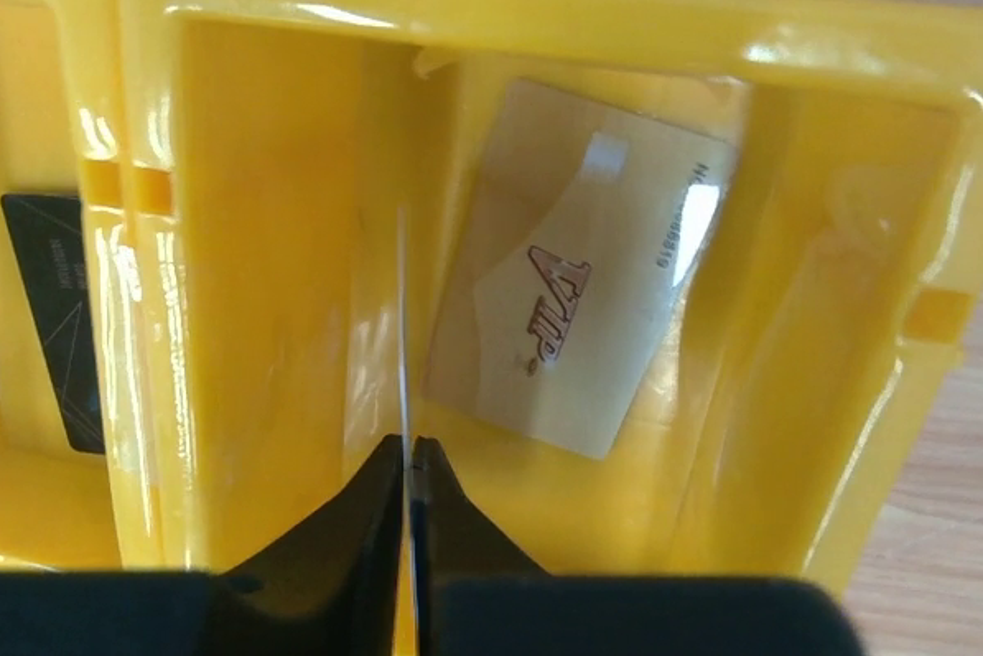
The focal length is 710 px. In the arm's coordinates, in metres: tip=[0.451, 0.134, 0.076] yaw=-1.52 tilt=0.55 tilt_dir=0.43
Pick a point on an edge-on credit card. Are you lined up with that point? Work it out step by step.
Edge-on credit card: pixel (404, 335)
Spot straight below the gripper: (457, 372)
Error right in the picture ~ -0.015 m
Error up in the picture ~ 0.010 m
Picture right, in the arm's axes = (cos(yaw), sin(yaw)) = (cos(-1.52), sin(-1.52)) = (0.051, -0.999)
Picture up, in the arm's axes = (-sin(yaw), cos(yaw)) = (0.999, 0.051)
Move = error right * picture right + error up * picture up = -0.015 * (0.051, -0.999) + 0.010 * (0.999, 0.051) = (0.009, 0.015) m
Goal = tip + move = (0.451, 0.134) + (0.009, 0.015) = (0.460, 0.149) m
Length of the move = sqrt(0.009**2 + 0.015**2) = 0.017 m
Lined up (within 0.02 m)? 0.017 < 0.02, so yes
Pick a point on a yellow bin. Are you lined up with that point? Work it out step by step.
Yellow bin: pixel (802, 45)
Spot straight below the gripper: (457, 372)
Error right in the picture ~ 0.057 m
Error up in the picture ~ 0.076 m
Picture right, in the arm's axes = (cos(yaw), sin(yaw)) = (cos(-1.52), sin(-1.52)) = (0.051, -0.999)
Picture up, in the arm's axes = (-sin(yaw), cos(yaw)) = (0.999, 0.051)
Move = error right * picture right + error up * picture up = 0.057 * (0.051, -0.999) + 0.076 * (0.999, 0.051) = (0.079, -0.053) m
Goal = tip + move = (0.451, 0.134) + (0.079, -0.053) = (0.530, 0.081) m
Length of the move = sqrt(0.079**2 + (-0.053)**2) = 0.095 m
Lined up (within 0.02 m)? 0.095 >= 0.02, so no
